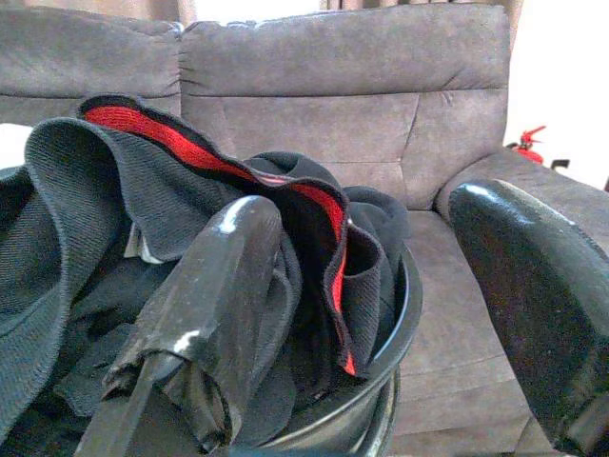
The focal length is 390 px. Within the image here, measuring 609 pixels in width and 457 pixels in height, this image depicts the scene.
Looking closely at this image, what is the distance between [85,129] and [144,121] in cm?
2.8

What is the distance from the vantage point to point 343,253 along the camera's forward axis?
0.143 meters

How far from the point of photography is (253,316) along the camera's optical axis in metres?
0.077

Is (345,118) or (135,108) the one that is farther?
(345,118)

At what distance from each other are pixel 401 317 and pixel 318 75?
857 mm

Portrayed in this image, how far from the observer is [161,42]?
974 mm

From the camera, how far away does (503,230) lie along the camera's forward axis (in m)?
0.079

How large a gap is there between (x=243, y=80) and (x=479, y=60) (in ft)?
1.989

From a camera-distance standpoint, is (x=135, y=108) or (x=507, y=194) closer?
(x=507, y=194)

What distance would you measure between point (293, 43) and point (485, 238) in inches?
38.97

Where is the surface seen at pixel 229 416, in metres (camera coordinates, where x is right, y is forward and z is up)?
(-0.013, 0.066, -0.033)

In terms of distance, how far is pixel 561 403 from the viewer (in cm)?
6.3

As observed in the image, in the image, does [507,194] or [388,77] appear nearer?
[507,194]

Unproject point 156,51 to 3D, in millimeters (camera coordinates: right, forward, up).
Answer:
(-373, 961, 428)

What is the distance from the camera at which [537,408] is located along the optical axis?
2.77 inches

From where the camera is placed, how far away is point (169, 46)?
977 mm

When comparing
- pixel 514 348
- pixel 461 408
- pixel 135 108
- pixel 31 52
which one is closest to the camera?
pixel 514 348

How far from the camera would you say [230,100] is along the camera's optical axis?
3.205ft

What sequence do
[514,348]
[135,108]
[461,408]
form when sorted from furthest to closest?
[461,408] → [135,108] → [514,348]

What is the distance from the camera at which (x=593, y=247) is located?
67 mm

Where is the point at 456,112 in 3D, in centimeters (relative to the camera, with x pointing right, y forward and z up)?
(38.8, 100.1, 28.6)

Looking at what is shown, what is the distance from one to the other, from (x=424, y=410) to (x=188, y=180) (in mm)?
645

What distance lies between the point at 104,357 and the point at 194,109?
94.3 cm
